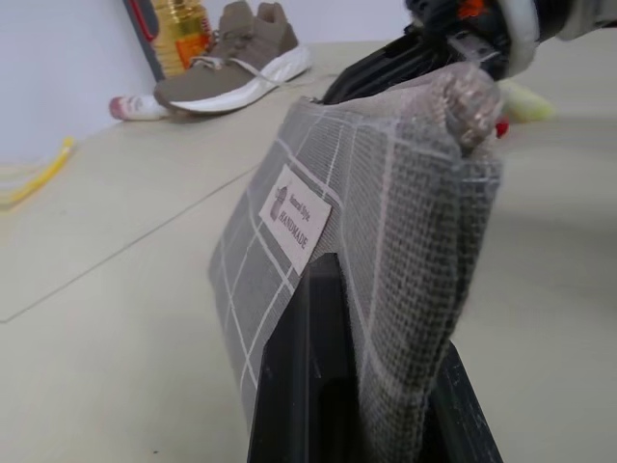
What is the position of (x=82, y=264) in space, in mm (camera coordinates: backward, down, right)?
(-296, 22, -174)

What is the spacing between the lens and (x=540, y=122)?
304 mm

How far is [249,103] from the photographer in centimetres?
54.1

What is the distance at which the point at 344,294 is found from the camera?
0.229 ft

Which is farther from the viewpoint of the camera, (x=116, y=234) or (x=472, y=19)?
(x=116, y=234)

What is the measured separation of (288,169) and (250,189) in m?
0.045

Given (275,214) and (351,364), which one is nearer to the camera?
(351,364)

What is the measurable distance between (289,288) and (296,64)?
56.1 cm

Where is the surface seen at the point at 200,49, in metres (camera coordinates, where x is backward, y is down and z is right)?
(-0.574, -0.283, -0.160)

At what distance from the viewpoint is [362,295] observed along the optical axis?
0.063m

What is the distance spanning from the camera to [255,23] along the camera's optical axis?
543mm

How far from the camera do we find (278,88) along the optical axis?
0.584m

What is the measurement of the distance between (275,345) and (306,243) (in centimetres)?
5.3

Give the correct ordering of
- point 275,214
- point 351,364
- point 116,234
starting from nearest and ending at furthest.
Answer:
1. point 351,364
2. point 275,214
3. point 116,234

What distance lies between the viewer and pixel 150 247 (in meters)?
0.293

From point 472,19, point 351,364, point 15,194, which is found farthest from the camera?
point 15,194

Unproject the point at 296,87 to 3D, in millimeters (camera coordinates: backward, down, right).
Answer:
(-571, -224, -15)

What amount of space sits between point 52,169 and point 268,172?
448 mm

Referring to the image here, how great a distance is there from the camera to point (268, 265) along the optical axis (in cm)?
13.5

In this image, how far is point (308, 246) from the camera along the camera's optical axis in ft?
0.374

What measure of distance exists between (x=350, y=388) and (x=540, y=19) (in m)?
0.216

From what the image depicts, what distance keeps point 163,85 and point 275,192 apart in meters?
0.446

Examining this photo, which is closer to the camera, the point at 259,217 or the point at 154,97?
the point at 259,217
